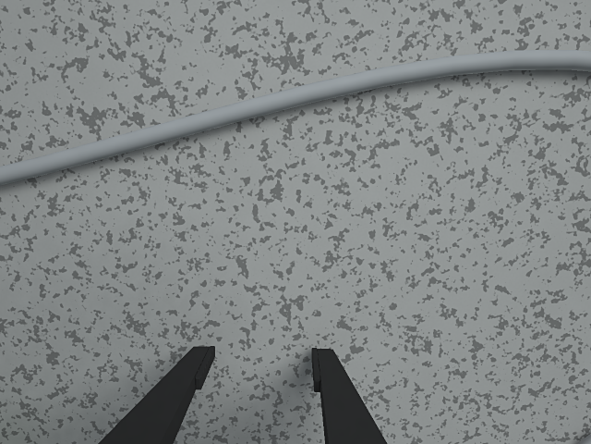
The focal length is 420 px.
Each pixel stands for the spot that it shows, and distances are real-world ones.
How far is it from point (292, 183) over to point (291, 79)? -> 3.2 cm
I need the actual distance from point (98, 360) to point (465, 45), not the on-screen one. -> 15.7 cm
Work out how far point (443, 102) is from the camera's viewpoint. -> 12.9 cm
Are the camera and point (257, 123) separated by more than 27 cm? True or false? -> False
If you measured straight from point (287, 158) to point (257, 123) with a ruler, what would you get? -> 1.4 cm
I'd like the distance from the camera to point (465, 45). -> 12.7 cm
